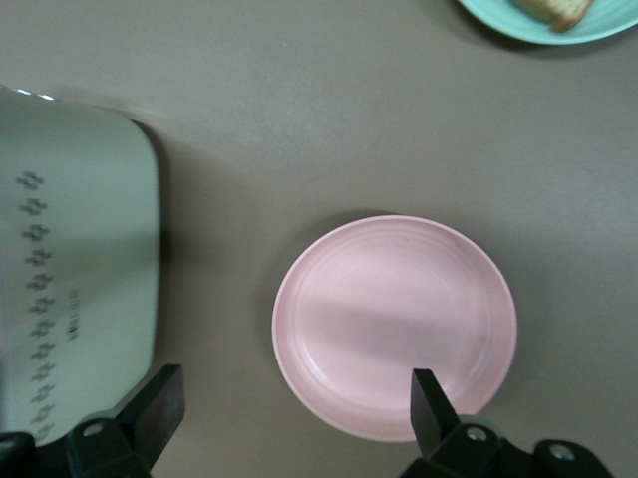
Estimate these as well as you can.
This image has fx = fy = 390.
[INFO] Euclidean the surface at (223, 416)–the surface at (538, 367): 29.3 cm
[INFO] range to the pink plate at (393, 325): 33.9 cm
[INFO] far object the surface at (568, 83) vs the surface at (538, 367): The surface at (538, 367)
[INFO] the surface at (112, 21) z-depth: 31.1 cm
[INFO] estimated depth of the surface at (298, 356): 34.4 cm
